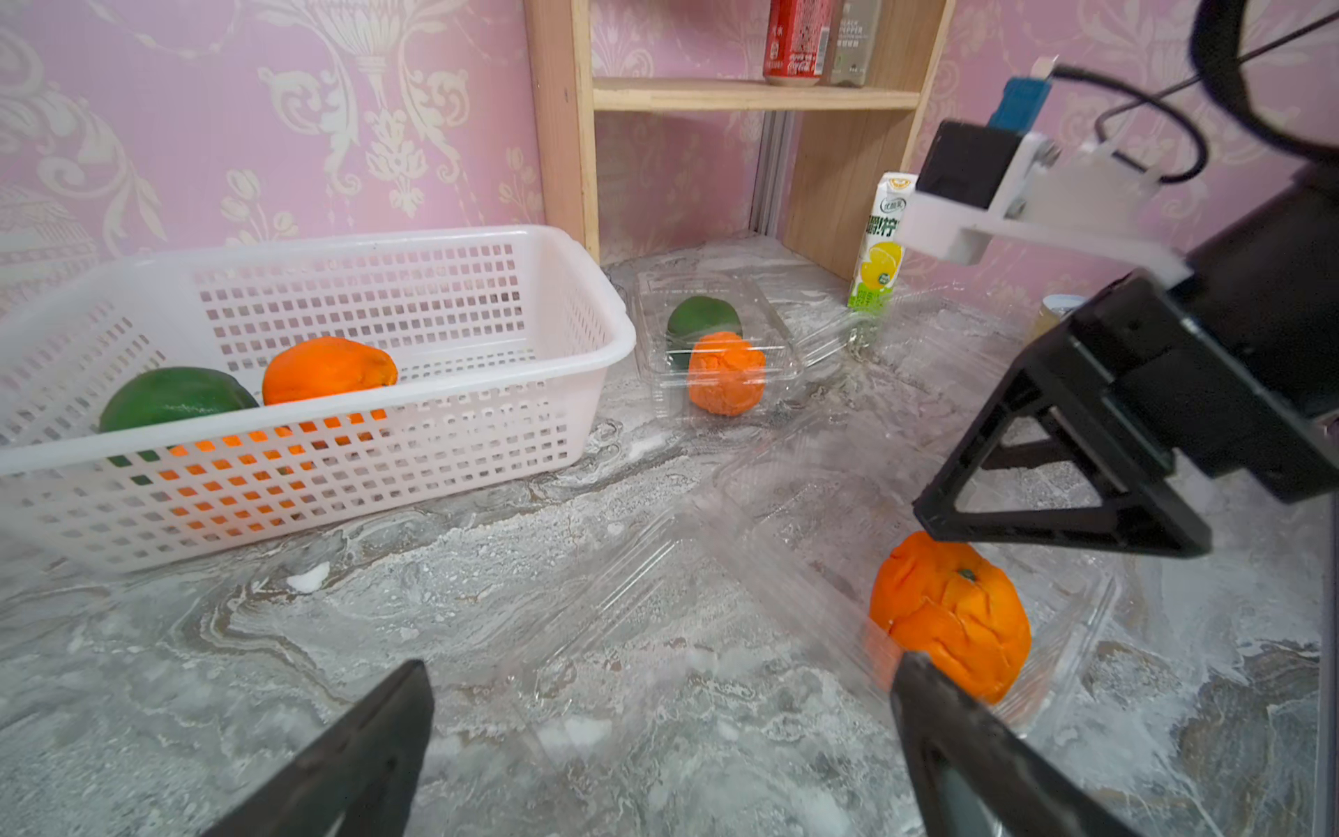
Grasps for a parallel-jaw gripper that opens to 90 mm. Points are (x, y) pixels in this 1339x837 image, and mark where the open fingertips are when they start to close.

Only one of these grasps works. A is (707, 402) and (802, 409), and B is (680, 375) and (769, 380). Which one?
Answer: B

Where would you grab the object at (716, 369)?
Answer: [[676, 373], [775, 386]]

